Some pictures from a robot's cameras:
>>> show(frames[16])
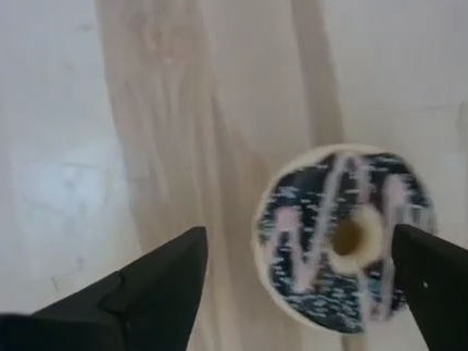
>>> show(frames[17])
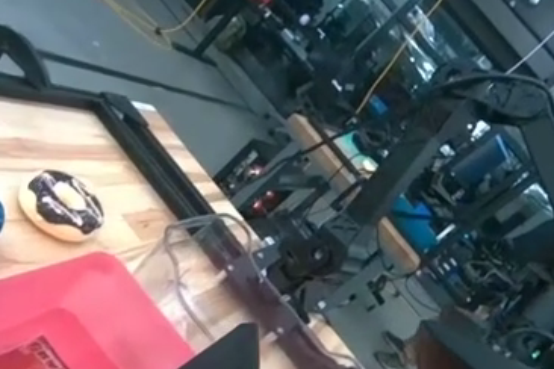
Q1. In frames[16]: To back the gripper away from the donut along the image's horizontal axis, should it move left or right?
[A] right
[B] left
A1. B

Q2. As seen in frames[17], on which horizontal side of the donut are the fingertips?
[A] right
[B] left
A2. A

